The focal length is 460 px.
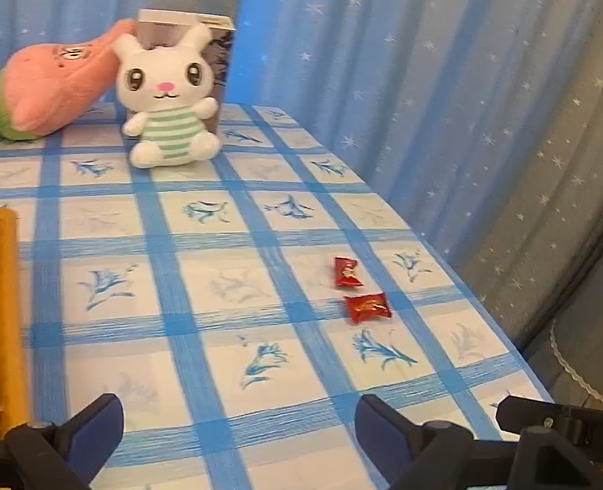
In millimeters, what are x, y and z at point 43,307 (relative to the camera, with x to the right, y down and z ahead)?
(-222, 51, 351)

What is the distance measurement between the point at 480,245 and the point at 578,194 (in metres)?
0.34

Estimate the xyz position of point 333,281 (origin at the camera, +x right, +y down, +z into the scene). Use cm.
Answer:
(3.4, 3.8, 49.3)

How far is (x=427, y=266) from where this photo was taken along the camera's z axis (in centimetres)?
56.9

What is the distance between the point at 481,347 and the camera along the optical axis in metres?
0.47

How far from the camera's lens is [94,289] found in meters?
0.39

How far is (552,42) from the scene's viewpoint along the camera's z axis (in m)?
0.90

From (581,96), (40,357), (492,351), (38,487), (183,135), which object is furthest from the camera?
(581,96)

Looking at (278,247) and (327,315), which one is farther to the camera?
(278,247)

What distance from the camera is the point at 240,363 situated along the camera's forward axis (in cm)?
37.0

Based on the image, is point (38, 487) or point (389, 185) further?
point (389, 185)

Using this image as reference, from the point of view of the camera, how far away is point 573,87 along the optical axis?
1.01m

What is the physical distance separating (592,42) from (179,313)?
3.860ft

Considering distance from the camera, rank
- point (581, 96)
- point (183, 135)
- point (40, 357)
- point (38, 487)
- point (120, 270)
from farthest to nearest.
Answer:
point (581, 96) → point (183, 135) → point (120, 270) → point (40, 357) → point (38, 487)

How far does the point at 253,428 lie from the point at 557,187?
1.16 meters

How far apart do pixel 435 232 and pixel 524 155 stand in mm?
331

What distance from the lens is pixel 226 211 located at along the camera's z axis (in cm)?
54.0

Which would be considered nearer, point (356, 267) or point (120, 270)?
point (120, 270)

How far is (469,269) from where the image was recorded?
4.427 feet

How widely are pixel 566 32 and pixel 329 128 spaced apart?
64.0 centimetres

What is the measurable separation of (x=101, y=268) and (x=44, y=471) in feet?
1.22

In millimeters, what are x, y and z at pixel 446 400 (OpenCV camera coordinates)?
(138, 140, 396)

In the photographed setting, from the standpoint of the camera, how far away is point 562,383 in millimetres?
1164
